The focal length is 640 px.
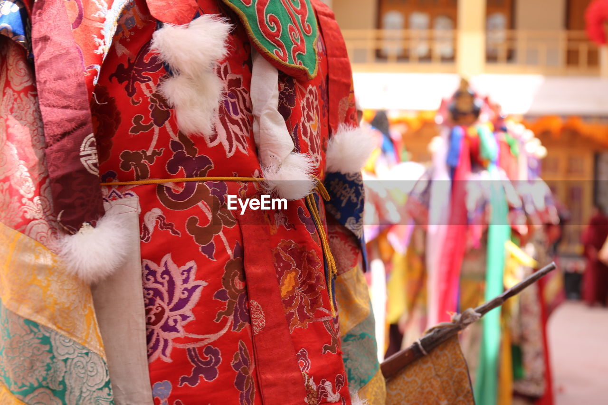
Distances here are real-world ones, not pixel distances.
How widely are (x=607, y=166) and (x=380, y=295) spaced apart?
8.30 meters

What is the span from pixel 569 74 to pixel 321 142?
1022cm

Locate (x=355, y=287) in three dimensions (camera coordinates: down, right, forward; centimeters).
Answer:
(15, 9, 111)

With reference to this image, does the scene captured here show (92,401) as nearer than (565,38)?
Yes

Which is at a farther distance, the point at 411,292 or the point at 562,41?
the point at 562,41

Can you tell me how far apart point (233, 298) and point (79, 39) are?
14.4 inches

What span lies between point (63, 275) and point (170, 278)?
0.12 meters

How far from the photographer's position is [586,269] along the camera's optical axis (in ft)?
27.3

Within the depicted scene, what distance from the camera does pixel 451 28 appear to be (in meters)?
11.4

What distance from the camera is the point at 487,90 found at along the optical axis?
9125 millimetres

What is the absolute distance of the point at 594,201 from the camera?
10109 mm

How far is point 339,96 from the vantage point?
43.3 inches

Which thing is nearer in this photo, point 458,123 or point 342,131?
point 342,131

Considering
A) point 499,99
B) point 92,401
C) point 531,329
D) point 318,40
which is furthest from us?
point 499,99

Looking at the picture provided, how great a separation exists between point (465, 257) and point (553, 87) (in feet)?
23.8

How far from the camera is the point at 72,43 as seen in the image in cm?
75

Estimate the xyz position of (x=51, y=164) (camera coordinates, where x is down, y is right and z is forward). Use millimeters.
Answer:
(-43, -286, 728)

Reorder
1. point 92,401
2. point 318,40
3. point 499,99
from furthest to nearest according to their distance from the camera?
1. point 499,99
2. point 318,40
3. point 92,401

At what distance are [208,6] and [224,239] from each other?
1.00ft

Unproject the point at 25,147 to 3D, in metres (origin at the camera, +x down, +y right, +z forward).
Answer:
(-0.06, -0.32, 0.74)

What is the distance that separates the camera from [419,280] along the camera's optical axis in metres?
3.03

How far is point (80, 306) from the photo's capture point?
2.42ft
